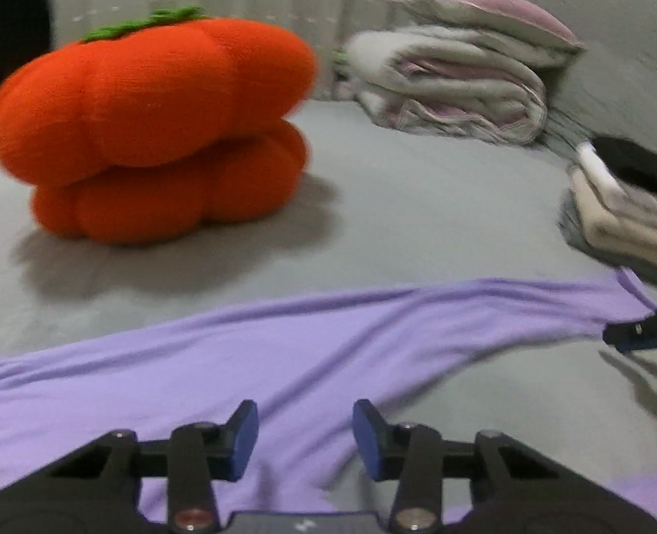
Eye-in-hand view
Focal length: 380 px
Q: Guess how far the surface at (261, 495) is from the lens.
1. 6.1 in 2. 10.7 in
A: 1. 6.1 in
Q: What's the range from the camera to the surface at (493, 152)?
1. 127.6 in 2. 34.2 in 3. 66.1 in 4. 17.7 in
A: 2. 34.2 in
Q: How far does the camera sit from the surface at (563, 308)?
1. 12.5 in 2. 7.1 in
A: 1. 12.5 in
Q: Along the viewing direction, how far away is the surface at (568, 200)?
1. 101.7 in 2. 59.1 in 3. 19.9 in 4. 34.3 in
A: 3. 19.9 in
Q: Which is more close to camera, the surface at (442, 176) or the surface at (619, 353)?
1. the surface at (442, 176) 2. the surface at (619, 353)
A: 2. the surface at (619, 353)
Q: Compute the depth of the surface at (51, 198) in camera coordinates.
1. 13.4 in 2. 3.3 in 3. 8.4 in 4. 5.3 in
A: 1. 13.4 in
